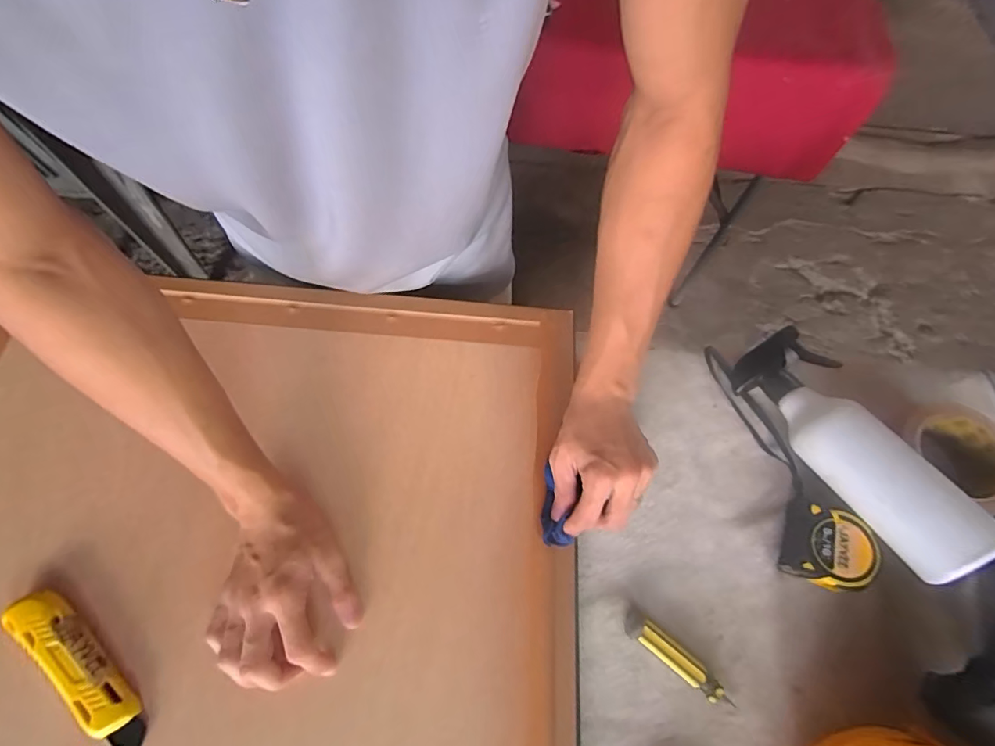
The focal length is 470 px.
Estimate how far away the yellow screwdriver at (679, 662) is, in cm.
38.3
